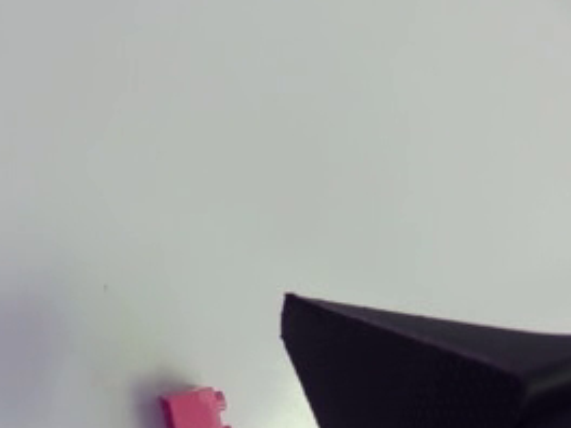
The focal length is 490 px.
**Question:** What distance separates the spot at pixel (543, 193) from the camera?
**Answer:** 34.9 centimeters

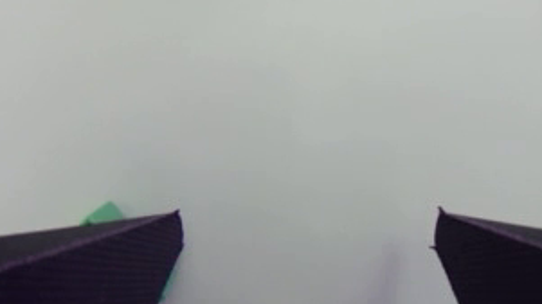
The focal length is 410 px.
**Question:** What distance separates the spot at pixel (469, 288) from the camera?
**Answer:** 8.9 centimeters

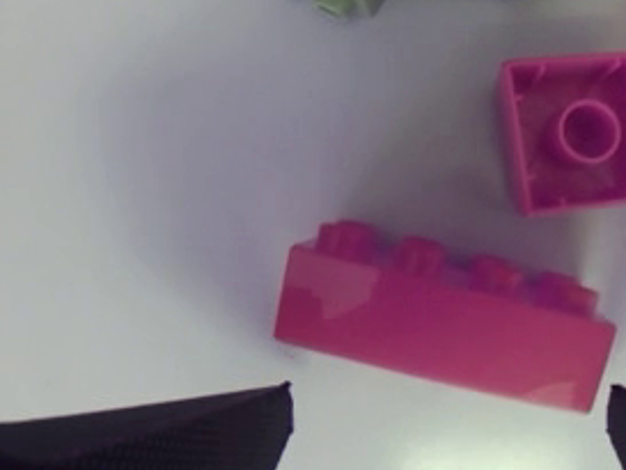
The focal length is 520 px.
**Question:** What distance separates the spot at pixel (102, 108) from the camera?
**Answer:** 14.3 centimeters

